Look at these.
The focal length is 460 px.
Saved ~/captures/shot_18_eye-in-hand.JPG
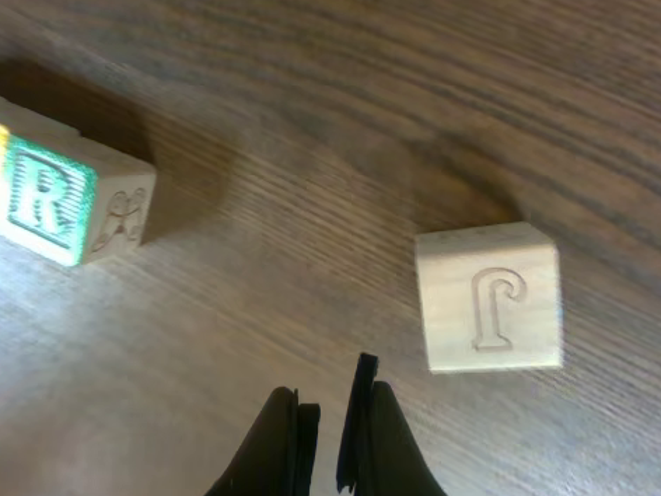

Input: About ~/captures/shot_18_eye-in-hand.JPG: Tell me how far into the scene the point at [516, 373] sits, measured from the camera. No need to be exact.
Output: 14 centimeters
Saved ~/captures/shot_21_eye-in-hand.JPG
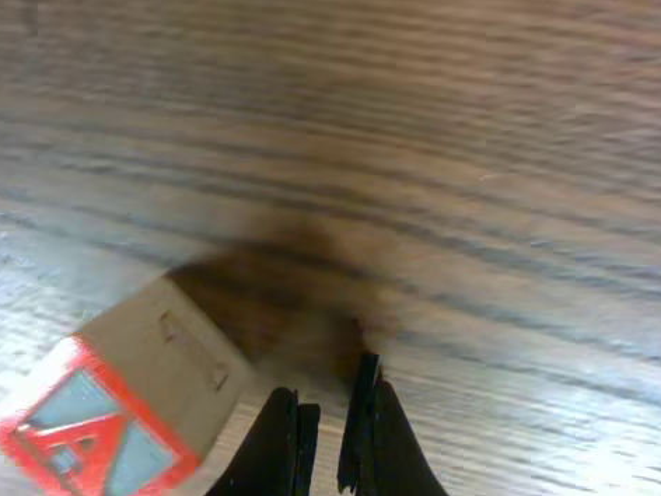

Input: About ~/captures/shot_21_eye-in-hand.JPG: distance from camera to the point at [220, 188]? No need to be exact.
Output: 9 centimeters
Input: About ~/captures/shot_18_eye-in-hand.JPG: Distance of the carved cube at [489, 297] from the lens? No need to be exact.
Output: 11 centimeters
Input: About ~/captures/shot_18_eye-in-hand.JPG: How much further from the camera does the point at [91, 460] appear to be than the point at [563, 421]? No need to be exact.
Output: 4 centimeters
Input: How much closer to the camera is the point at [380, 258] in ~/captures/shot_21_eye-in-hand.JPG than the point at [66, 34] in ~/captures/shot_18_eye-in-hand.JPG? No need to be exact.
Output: 5 centimeters
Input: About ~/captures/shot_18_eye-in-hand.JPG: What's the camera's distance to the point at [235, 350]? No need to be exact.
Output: 16 centimeters
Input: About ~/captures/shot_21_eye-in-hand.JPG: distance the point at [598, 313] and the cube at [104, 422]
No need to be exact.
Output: 9 centimeters
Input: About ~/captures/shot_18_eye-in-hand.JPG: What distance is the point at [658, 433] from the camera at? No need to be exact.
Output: 14 centimeters
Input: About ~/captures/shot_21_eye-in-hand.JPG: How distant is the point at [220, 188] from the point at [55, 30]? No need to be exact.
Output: 5 centimeters
